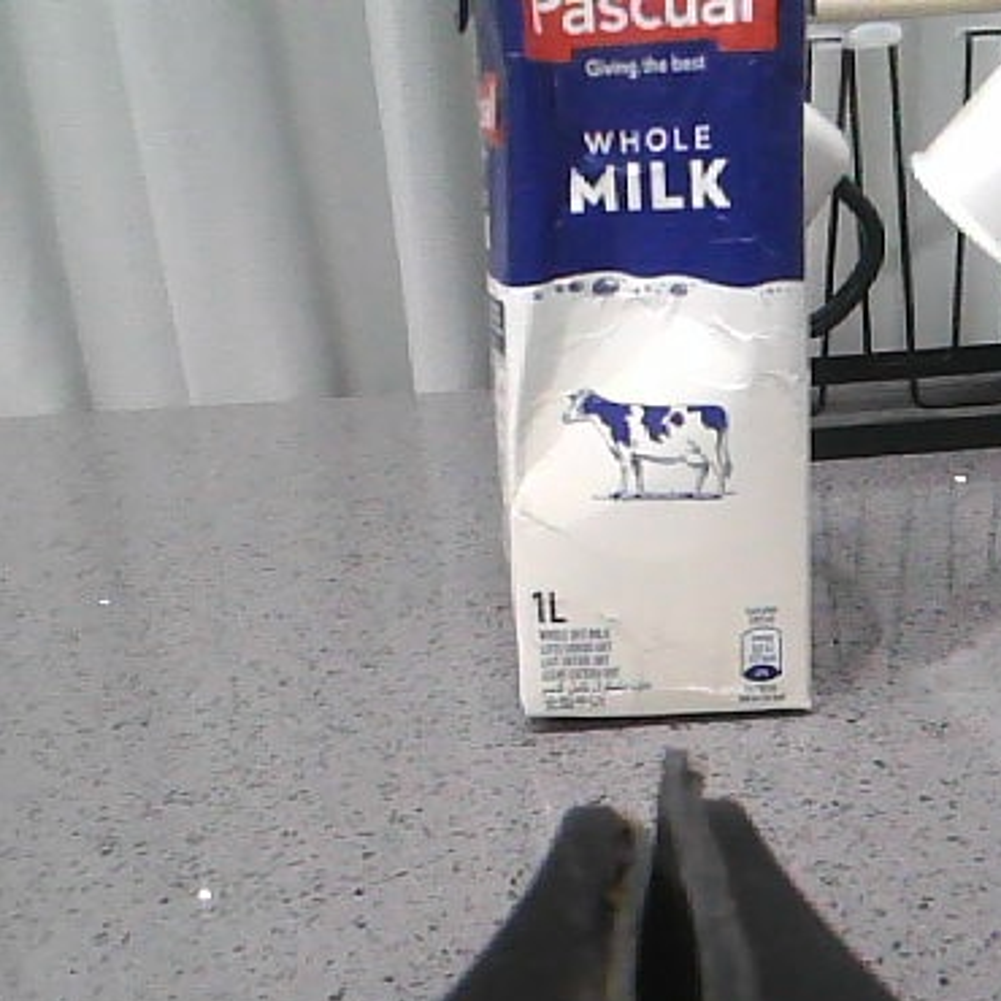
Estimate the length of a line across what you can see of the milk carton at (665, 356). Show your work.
Actual span: about 7.2 cm
Edges: (492, 359), (803, 355)
Apparent span = sqrt((803 - 492)^2 + (359 - 355)^2) = 311 px
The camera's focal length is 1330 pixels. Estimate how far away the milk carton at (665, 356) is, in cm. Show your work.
Distance from the camera = focal length * actual span / apparent span = 1330 * 7.2 / 311 = 30.8 cm
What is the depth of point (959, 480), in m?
0.522
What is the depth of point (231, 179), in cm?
66.6
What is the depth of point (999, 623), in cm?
39.2
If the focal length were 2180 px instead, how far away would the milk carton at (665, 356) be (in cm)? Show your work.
Distance from the camera = focal length * actual span / apparent span = 2180 * 7.2 / 311 = 50.5 cm
